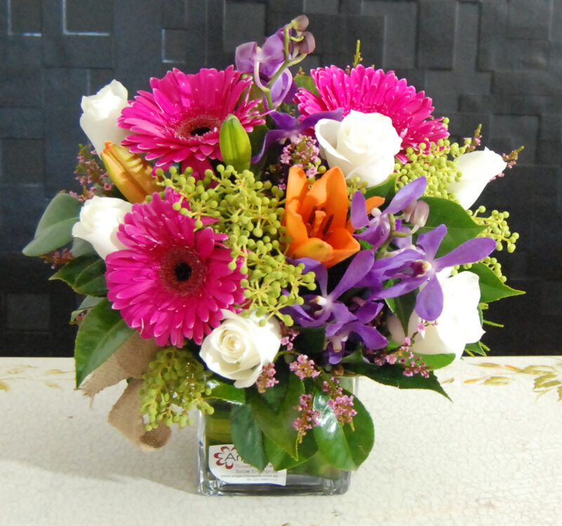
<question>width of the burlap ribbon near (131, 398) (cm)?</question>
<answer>roughly 4.1 centimetres</answer>
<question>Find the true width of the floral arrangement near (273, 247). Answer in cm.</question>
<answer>I'd estimate 31.0 centimetres.</answer>
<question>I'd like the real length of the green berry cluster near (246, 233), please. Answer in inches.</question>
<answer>Best guess, 4.2 inches.</answer>
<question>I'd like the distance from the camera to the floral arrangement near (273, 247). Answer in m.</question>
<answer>Maybe 0.613 metres.</answer>
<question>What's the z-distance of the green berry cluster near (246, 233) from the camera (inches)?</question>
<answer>Its depth is about 23.1 inches.</answer>
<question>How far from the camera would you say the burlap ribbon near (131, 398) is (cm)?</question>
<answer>It's roughly 68.5 centimetres from the lens.</answer>
